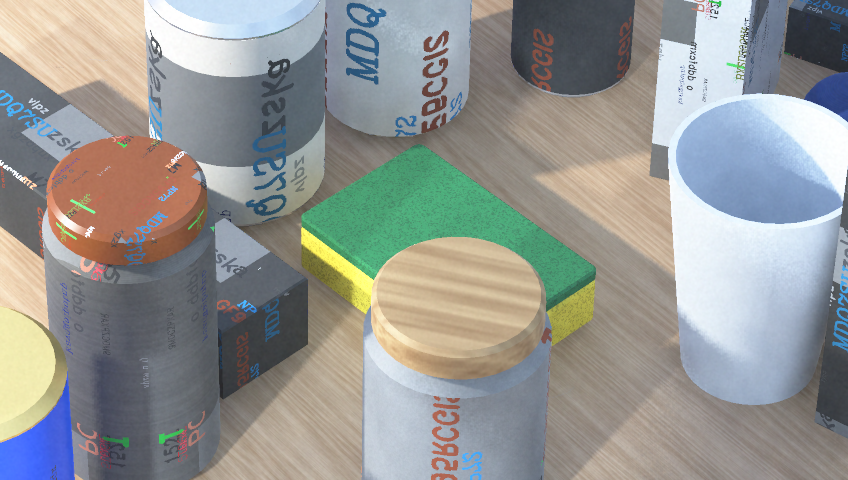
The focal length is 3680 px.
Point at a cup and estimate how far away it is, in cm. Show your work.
Pixel: (751, 268)
Edges: (758, 94), (758, 404)
Size in pixels = 404 - 94 = 310 px
True size ~ 12.5 cm
Distance from the camera = focal length * true size / size in pixels = 3680 * 12.5 / 310 = 148.4 cm
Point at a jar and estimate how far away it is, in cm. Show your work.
Pixel: (456, 365)
Edges: (363, 358), (550, 358)
Size in pixels = 550 - 363 = 187 px
True size ~ 7.0 cm
Distance from the camera = focal length * true size / size in pixels = 3680 * 7.0 / 187 = 137.8 cm
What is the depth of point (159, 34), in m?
1.491
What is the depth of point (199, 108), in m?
1.501
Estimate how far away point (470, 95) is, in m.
1.613
